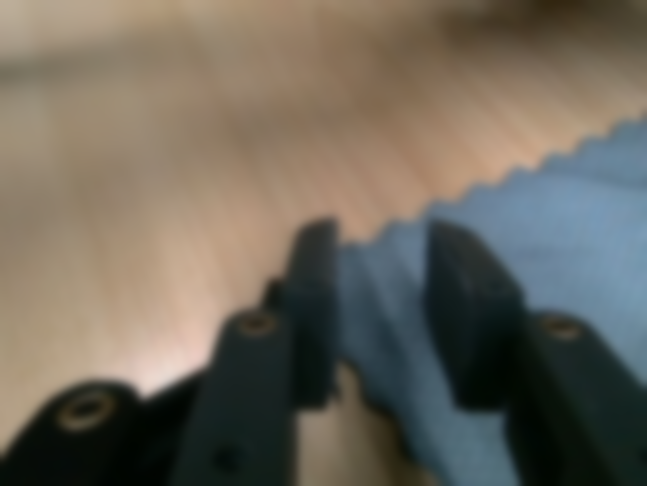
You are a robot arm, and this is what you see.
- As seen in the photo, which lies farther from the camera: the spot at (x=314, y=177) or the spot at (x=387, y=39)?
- I think the spot at (x=387, y=39).
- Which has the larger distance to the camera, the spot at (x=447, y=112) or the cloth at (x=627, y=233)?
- I'd go with the spot at (x=447, y=112).
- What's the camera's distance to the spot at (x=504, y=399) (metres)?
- I'd estimate 0.069 meters.
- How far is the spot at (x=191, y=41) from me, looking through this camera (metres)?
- The depth is 0.163 meters.
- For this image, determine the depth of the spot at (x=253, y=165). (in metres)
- About 0.135 meters.
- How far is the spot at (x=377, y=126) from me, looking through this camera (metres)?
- It's 0.139 meters away.
